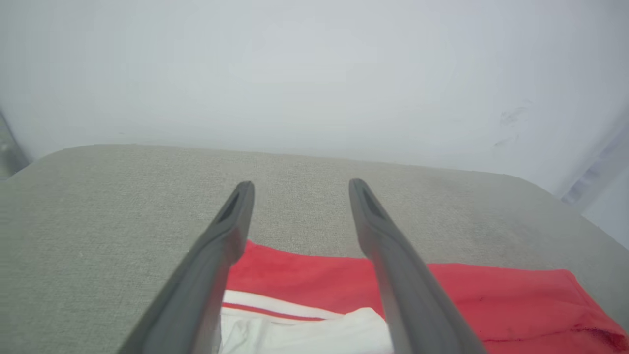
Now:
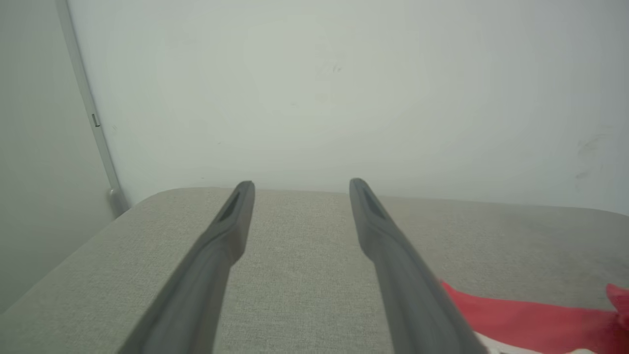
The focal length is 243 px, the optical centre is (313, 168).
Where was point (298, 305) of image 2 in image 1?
hidden
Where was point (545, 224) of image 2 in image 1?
[464, 188]
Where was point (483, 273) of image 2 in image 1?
[406, 233]
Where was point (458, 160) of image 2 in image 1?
[397, 124]
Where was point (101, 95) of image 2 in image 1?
out of view
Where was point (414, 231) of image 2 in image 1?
[347, 194]
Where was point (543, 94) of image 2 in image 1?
[479, 64]
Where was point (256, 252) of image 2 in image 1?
[175, 220]
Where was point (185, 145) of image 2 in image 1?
[94, 93]
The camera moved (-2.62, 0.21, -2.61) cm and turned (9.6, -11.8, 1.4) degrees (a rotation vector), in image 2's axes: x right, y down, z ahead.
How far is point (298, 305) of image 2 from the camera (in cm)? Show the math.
In image 1: hidden, so can't triangulate
Estimated depth: about 26.8 cm
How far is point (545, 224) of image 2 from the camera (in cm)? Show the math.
In image 1: (464, 188)
Lens distortion: too large to triangulate
Estimated depth: about 43.3 cm
